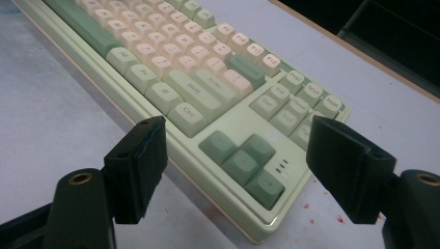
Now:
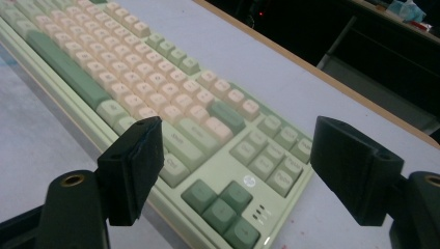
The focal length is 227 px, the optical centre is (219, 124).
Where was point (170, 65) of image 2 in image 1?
[184, 17]
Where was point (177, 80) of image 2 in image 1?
[192, 31]
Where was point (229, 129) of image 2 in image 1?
[249, 82]
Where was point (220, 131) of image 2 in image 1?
[239, 83]
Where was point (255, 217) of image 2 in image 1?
[279, 171]
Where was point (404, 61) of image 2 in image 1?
[427, 37]
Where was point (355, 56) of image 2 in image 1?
[373, 32]
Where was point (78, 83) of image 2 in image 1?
[86, 29]
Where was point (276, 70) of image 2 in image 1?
[294, 33]
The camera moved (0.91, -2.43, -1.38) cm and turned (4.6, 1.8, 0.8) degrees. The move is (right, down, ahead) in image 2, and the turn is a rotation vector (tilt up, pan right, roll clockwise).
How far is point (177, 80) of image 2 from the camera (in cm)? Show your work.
Same point in image 1: (192, 31)
Lens distortion: small
Corrected for the turn = (192, 31) rotated by (-4.6, -1.8, -0.8) degrees = (184, 52)
Parallax in y = 52 - 80 = -28 px
Pixels from centre = 52 - 124 = -72 px
Depth = (focal length * move down - pixels from centre * move ahead) / parallax = (227 * (-2.43) - (-72) * (-1.38)) / (-28) = (-551.61 - 99.36) / (-28) = -650.97 / (-28) = 23.2 cm
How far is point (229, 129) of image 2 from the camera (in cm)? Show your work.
Same point in image 1: (249, 82)
Lens distortion: small
Corrected for the turn = (249, 82) rotated by (-4.6, -1.8, -0.8) degrees = (241, 100)
Parallax in y = 100 - 129 = -29 px
Pixels from centre = 100 - 124 = -24 px
Depth = (focal length * move down - pixels from centre * move ahead) / parallax = (227 * (-2.43) - (-24) * (-1.38)) / (-29) = (-551.61 - 33.12) / (-29) = -584.73 / (-29) = 20.2 cm
